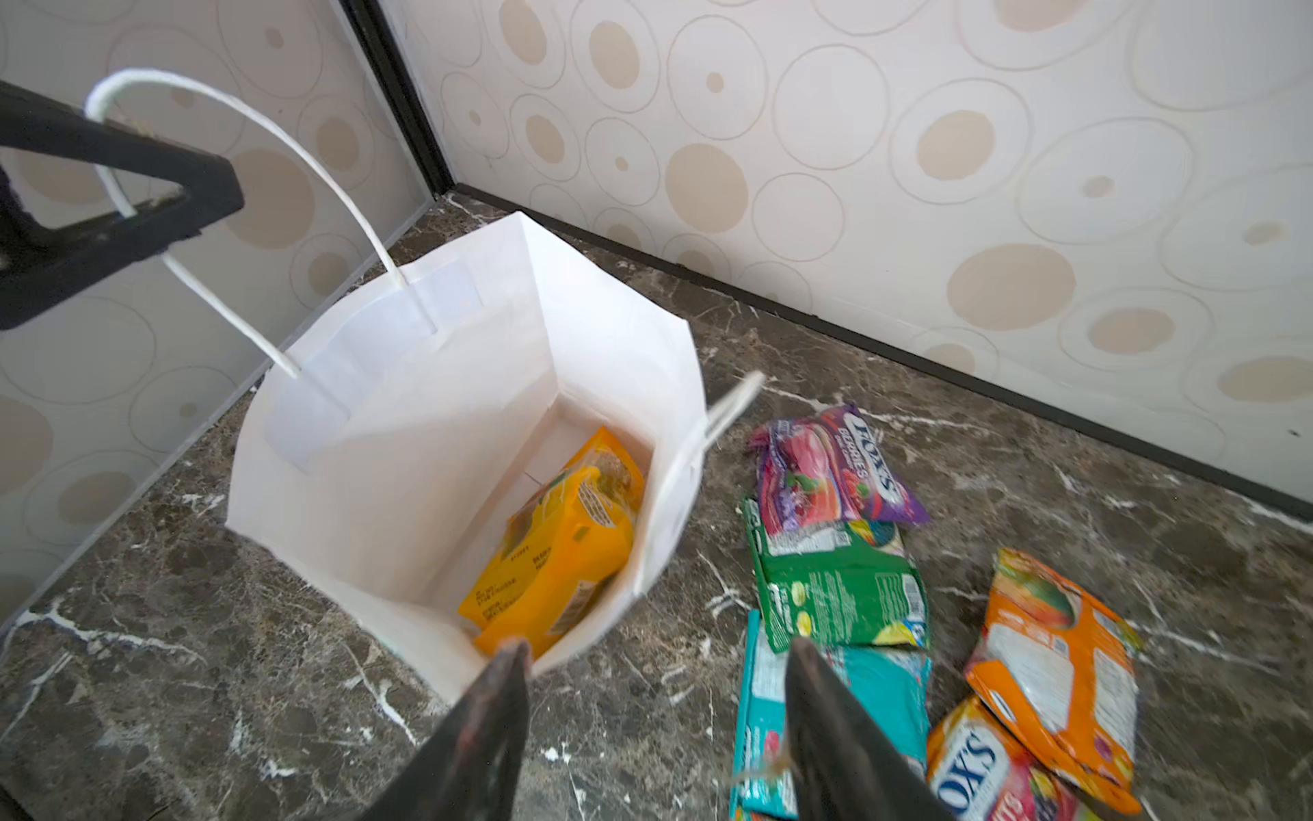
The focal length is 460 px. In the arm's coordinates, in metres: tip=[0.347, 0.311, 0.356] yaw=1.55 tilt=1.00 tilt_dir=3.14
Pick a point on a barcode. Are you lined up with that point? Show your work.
Barcode: at (572, 614)
Where the gripper would land, going straight down: (665, 690)
Offset right in the picture ≈ -0.062 m
Offset up in the picture ≈ 0.043 m
Picture right, in the arm's axes = (cos(yaw), sin(yaw)) = (cos(1.55), sin(1.55)) = (0.021, 1.000)
Picture up, in the arm's axes = (-sin(yaw), cos(yaw)) = (-1.000, 0.021)
Move = offset right * picture right + offset up * picture up = -0.062 * (0.021, 1.000) + 0.043 * (-1.000, 0.021) = (-0.044, -0.061) m
Goal = tip + move = (0.347, 0.311) + (-0.044, -0.061) = (0.303, 0.250) m
Distance to move = sqrt((-0.044)^2 + (-0.061)^2) = 0.075 m
Lined up (within 0.02 m)? 0.075 >= 0.02, so no
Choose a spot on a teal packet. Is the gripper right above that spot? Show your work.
Teal packet: at (886, 676)
Where the gripper would land, going straight down: (665, 690)
Offset right in the picture ≈ 0.177 m
Offset up in the picture ≈ 0.007 m
Picture right, in the arm's axes = (cos(yaw), sin(yaw)) = (cos(1.55), sin(1.55)) = (0.021, 1.000)
Picture up, in the arm's axes = (-sin(yaw), cos(yaw)) = (-1.000, 0.021)
Move = offset right * picture right + offset up * picture up = 0.177 * (0.021, 1.000) + 0.007 * (-1.000, 0.021) = (-0.003, 0.177) m
Goal = tip + move = (0.347, 0.311) + (-0.003, 0.177) = (0.344, 0.488) m
Distance to move = sqrt((-0.003)^2 + 0.177^2) = 0.177 m
Lined up (within 0.02 m)? 0.177 >= 0.02, so no
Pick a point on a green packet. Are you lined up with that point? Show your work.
Green packet: at (841, 591)
Where the gripper would land, going straight down: (665, 690)
Offset right in the picture ≈ 0.152 m
Offset up in the picture ≈ 0.067 m
Picture right, in the arm's axes = (cos(yaw), sin(yaw)) = (cos(1.55), sin(1.55)) = (0.021, 1.000)
Picture up, in the arm's axes = (-sin(yaw), cos(yaw)) = (-1.000, 0.021)
Move = offset right * picture right + offset up * picture up = 0.152 * (0.021, 1.000) + 0.067 * (-1.000, 0.021) = (-0.064, 0.153) m
Goal = tip + move = (0.347, 0.311) + (-0.064, 0.153) = (0.283, 0.464) m
Distance to move = sqrt((-0.064)^2 + 0.153^2) = 0.166 m
Lined up (within 0.02 m)? 0.166 >= 0.02, so no
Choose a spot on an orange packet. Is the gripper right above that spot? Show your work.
Orange packet: at (1050, 668)
Where the gripper would land, going straight down: (665, 690)
Offset right in the picture ≈ 0.301 m
Offset up in the picture ≈ 0.010 m
Picture right, in the arm's axes = (cos(yaw), sin(yaw)) = (cos(1.55), sin(1.55)) = (0.021, 1.000)
Picture up, in the arm's axes = (-sin(yaw), cos(yaw)) = (-1.000, 0.021)
Move = offset right * picture right + offset up * picture up = 0.301 * (0.021, 1.000) + 0.010 * (-1.000, 0.021) = (-0.004, 0.301) m
Goal = tip + move = (0.347, 0.311) + (-0.004, 0.301) = (0.343, 0.612) m
Distance to move = sqrt((-0.004)^2 + 0.301^2) = 0.301 m
Lined up (within 0.02 m)? 0.301 >= 0.02, so no
